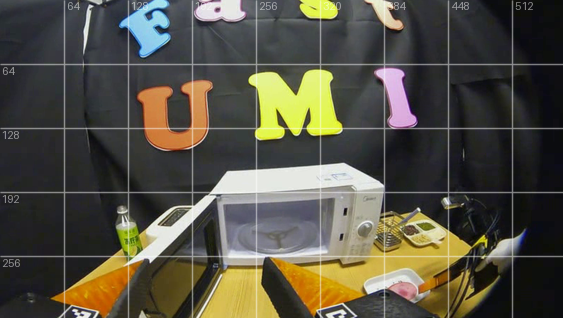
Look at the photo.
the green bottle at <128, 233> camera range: 443 millimetres
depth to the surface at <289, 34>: 797 millimetres
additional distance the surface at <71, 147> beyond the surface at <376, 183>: 85 millimetres
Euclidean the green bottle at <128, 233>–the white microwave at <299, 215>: 486 millimetres
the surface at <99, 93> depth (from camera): 630 millimetres
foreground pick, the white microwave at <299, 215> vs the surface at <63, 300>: the surface at <63, 300>
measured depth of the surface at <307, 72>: 823 millimetres
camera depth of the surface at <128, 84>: 694 millimetres
